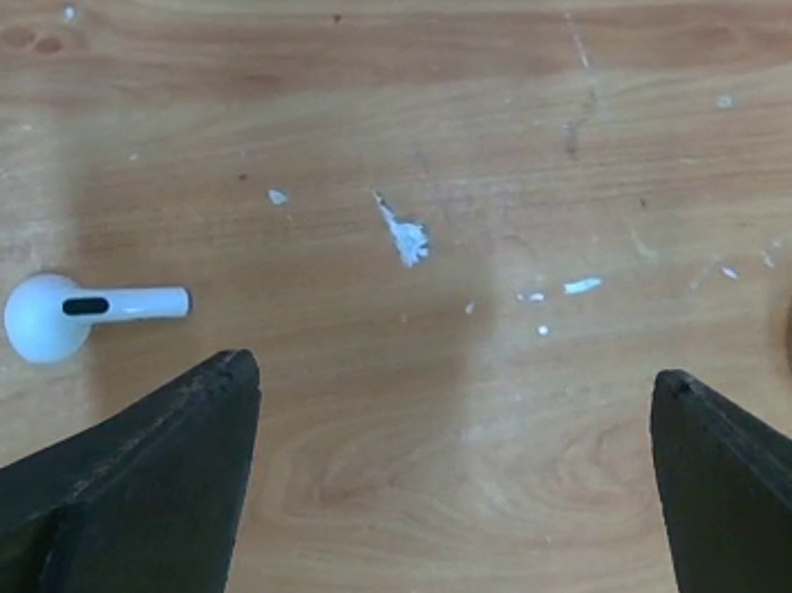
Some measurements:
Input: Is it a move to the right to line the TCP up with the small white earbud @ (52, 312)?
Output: no
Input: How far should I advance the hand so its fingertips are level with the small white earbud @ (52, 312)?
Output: about 0.5 inches
